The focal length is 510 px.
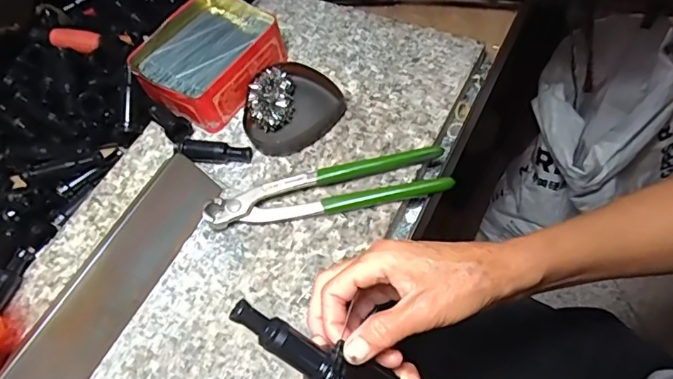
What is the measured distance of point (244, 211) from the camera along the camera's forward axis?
0.421 m

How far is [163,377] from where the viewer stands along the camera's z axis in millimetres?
372

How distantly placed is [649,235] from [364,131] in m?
0.236

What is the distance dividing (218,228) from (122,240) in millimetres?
75

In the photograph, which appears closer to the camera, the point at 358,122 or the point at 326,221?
the point at 326,221

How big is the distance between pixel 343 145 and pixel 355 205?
0.067 meters

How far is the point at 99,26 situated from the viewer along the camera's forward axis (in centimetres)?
53.7

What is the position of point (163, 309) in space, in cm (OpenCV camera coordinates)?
(-13.4, 9.3, 40.0)

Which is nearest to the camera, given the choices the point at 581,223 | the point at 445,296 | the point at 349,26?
the point at 445,296

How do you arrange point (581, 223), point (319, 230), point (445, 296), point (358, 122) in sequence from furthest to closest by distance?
point (358, 122), point (319, 230), point (581, 223), point (445, 296)

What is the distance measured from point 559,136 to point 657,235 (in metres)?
0.516

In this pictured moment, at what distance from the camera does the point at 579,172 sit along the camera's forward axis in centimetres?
80.1

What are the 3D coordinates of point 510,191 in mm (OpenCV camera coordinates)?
(373, 5, 1102)

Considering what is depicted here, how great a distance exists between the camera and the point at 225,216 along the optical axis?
41.9cm

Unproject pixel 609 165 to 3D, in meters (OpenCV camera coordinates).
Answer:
(0.449, -0.039, 0.845)

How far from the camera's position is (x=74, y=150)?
48.9 centimetres

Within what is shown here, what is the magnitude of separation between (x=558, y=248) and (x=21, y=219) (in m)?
0.435

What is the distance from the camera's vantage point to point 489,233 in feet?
3.785

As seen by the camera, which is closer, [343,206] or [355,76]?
[343,206]

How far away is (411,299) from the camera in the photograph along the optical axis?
0.298 m

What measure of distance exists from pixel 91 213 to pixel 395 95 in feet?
0.968

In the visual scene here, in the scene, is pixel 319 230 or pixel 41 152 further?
pixel 41 152

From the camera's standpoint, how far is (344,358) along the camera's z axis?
29.7 centimetres
